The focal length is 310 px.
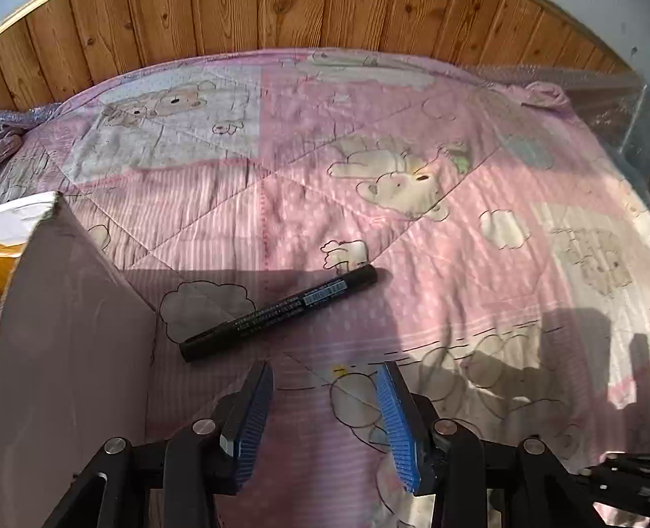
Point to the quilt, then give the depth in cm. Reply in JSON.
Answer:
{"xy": [424, 261], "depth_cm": 22.3}

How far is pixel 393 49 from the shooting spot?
1.297 feet

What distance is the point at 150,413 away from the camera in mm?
149

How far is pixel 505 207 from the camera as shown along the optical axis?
0.880 feet

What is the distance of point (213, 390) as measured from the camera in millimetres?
163

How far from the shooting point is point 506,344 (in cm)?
19.3

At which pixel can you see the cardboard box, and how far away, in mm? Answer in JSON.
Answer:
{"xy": [70, 350], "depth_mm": 86}

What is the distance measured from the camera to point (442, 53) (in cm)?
40.0

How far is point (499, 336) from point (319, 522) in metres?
0.176

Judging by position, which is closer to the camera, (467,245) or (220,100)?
(467,245)

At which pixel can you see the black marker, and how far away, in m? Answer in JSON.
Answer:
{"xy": [279, 312], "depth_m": 0.181}

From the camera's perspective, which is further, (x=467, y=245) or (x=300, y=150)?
(x=300, y=150)

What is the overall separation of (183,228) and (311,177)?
0.374 feet

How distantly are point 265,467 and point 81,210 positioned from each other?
0.272 metres

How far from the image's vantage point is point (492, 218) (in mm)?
257

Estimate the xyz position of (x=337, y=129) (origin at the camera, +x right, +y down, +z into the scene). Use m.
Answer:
(0.013, -0.139, 0.297)

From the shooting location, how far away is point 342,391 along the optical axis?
170 mm

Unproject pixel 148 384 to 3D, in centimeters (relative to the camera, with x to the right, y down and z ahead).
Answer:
(-11.0, 7.3, 15.7)

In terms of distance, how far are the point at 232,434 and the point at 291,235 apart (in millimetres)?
166

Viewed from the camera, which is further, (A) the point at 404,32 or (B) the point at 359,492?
(A) the point at 404,32
